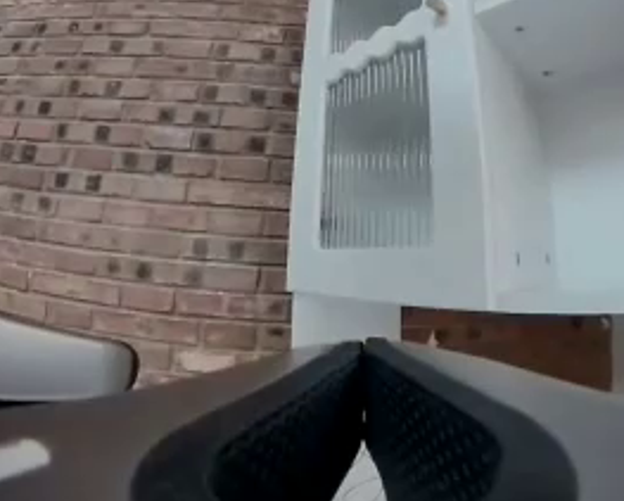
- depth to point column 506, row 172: 33 centimetres.
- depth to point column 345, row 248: 45 centimetres.
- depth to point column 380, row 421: 11 centimetres.
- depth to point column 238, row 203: 78 centimetres.
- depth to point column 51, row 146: 76 centimetres.
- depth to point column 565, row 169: 44 centimetres.
